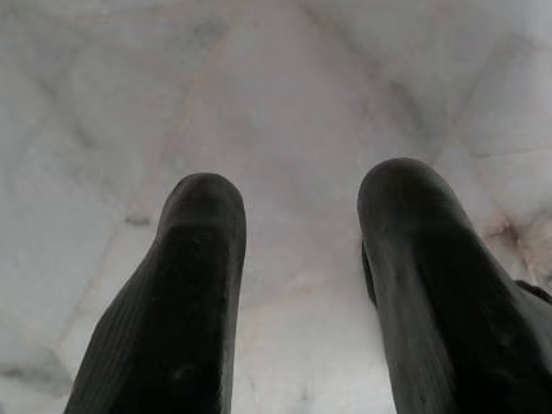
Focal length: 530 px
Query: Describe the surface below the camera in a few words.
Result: A pale, veined marble-like surface
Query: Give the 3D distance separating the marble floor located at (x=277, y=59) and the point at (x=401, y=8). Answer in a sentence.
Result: I get 16.4 cm.
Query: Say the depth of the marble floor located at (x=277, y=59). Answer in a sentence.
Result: That's 64.1 cm.
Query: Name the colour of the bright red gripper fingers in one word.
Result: Black
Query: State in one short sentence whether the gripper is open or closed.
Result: The gripper is open.
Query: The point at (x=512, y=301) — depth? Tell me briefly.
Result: Looks like 6.9 cm.
